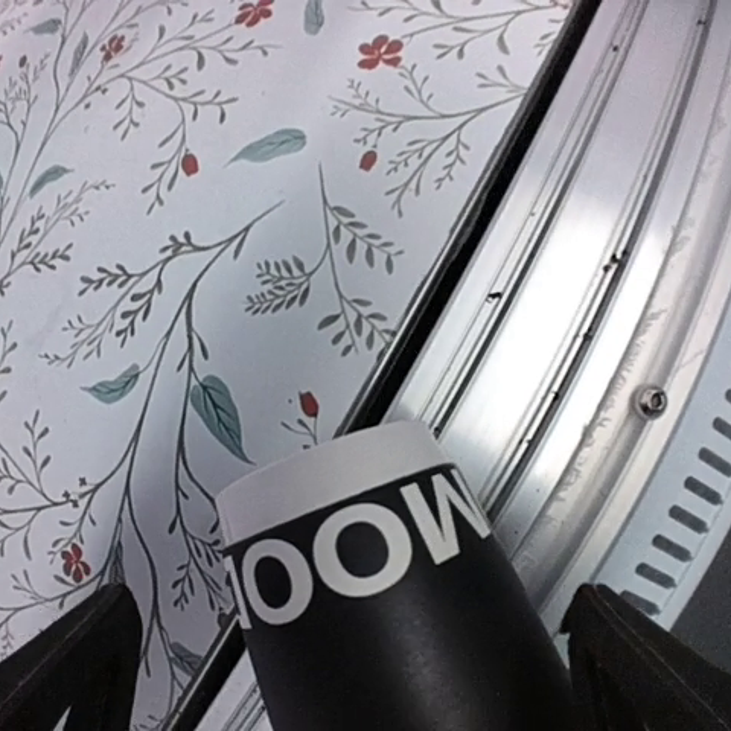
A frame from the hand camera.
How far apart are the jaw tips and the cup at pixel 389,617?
roughly 0.8 cm

